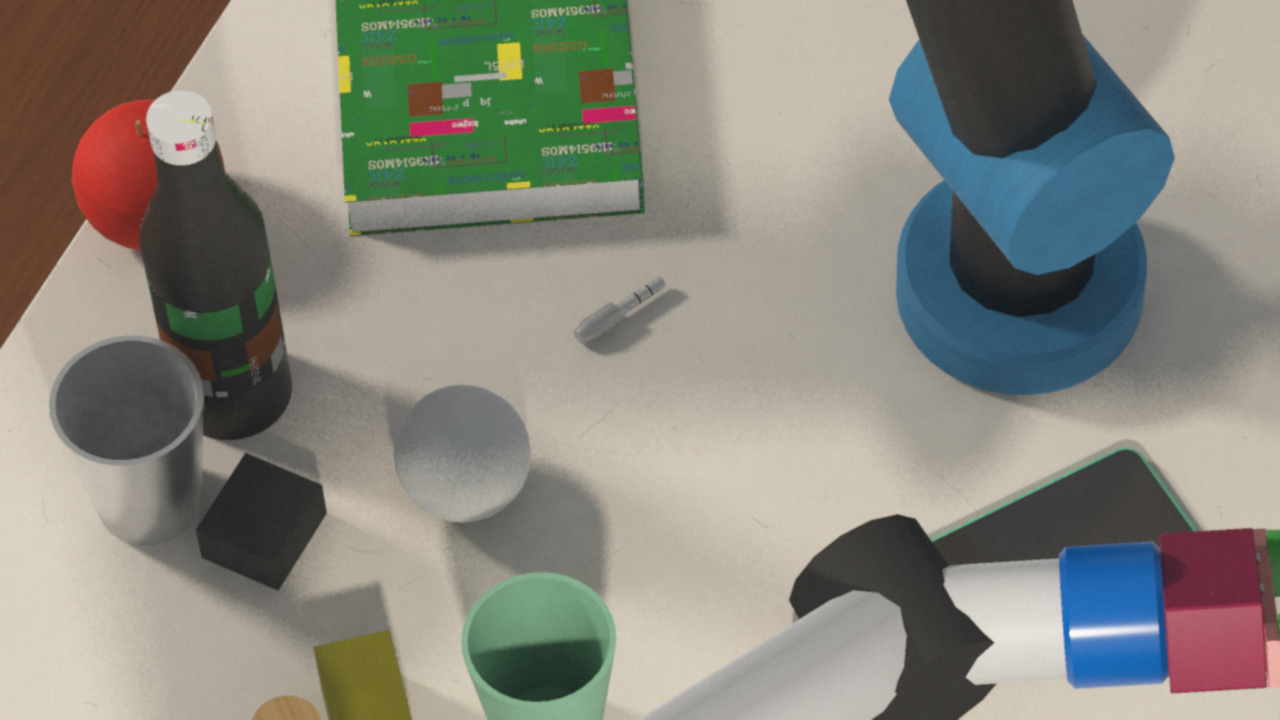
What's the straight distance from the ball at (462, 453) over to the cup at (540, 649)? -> Around 0.10 m.
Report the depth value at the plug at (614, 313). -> Approximately 2.30 m.
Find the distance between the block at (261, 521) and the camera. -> About 2.22 m from the camera.
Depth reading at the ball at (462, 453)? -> 2.19 m or so.
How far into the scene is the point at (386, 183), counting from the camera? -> Looks like 2.32 m.
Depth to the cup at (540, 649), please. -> Its depth is about 2.17 m.
